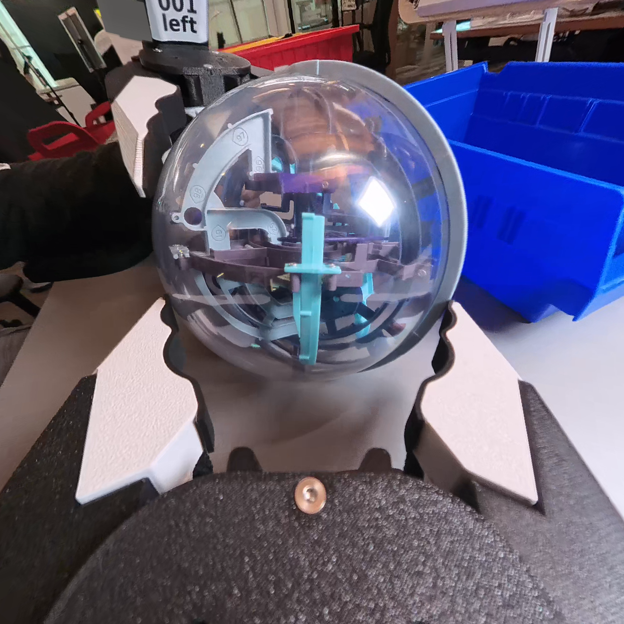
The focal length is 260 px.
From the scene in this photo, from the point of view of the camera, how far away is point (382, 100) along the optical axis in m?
0.104

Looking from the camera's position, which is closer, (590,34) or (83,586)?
(83,586)

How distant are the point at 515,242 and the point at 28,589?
0.771ft

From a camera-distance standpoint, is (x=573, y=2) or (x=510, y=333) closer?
(x=510, y=333)

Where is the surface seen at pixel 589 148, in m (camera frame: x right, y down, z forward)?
(0.277, -0.164, 0.262)

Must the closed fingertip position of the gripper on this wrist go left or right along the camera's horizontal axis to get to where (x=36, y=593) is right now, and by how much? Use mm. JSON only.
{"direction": "left", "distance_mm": 44}

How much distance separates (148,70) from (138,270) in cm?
22.1

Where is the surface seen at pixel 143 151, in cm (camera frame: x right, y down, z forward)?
(-7.2, -6.9, 11.2)

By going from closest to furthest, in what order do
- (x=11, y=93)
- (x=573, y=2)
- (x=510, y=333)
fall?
(x=510, y=333), (x=573, y=2), (x=11, y=93)

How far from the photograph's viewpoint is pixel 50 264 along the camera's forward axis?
1.086 feet

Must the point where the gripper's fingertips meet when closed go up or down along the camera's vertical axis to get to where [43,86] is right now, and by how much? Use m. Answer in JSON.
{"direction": "up", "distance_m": 3.423}

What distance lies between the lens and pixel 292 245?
0.105m

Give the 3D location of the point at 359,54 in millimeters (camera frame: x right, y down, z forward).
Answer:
(530, -2889, 2936)

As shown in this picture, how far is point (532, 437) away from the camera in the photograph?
0.209 feet

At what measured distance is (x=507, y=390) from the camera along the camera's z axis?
0.076m

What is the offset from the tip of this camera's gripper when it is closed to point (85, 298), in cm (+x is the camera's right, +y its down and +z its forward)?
(-26.3, -0.1, 15.1)

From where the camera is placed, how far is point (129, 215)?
0.314 meters

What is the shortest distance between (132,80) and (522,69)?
38.9 centimetres

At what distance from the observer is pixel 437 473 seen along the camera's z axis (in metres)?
0.066

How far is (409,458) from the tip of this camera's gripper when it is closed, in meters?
0.109

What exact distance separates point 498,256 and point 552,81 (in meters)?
0.247

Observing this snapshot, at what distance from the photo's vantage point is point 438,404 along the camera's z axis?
7.2 centimetres

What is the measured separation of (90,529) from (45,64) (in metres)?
6.916

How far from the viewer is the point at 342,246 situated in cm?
10.5

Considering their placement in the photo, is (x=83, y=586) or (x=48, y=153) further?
(x=48, y=153)

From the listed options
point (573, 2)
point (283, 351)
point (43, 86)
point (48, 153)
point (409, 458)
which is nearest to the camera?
point (283, 351)

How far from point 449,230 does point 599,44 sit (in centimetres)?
183.0
